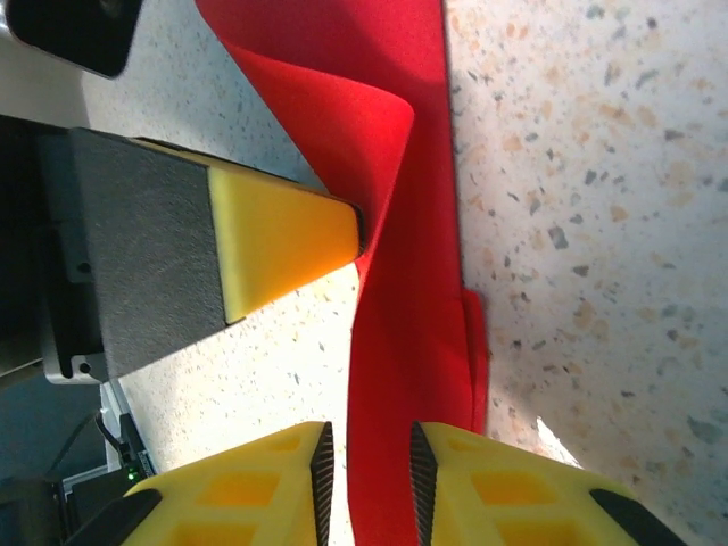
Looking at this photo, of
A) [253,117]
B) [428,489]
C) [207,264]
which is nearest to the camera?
[428,489]

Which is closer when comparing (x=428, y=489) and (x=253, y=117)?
(x=428, y=489)

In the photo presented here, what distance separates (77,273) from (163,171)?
0.126ft

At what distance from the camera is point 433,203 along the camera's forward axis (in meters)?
0.106

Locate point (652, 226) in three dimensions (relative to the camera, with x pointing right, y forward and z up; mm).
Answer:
(48, 74, 9)

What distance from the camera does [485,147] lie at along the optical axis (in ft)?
0.322

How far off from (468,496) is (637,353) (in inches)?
1.66

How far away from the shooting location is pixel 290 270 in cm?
10.6

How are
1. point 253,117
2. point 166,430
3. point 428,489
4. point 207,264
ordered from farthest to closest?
1. point 166,430
2. point 253,117
3. point 207,264
4. point 428,489

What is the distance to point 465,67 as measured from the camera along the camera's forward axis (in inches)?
3.91

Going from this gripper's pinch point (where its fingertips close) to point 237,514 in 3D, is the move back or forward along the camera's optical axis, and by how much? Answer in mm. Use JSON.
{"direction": "back", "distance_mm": 36}

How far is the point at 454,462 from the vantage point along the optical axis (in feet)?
0.230

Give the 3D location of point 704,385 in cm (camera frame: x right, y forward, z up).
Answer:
(5.5, 7.1, -1.7)

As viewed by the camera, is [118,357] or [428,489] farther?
[118,357]

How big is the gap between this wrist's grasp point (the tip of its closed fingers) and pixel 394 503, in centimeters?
4.0

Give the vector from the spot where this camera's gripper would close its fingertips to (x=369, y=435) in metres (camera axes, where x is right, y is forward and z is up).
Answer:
(0.000, 0.030, -0.009)

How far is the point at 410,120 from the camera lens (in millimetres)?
105

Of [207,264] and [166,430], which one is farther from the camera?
[166,430]

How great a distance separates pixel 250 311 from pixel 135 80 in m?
0.301

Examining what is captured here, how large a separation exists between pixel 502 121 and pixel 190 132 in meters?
0.201

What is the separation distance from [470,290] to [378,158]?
1.64 inches

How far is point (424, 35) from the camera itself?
10.4cm

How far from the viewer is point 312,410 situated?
0.174 metres

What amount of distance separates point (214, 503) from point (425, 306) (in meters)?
0.065

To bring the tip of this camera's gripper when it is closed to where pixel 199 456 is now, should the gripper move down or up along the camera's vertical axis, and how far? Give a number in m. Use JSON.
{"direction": "down", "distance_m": 0.090}

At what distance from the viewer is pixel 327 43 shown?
0.420ft

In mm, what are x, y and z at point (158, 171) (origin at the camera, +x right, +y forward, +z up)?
(-44, 95, 23)
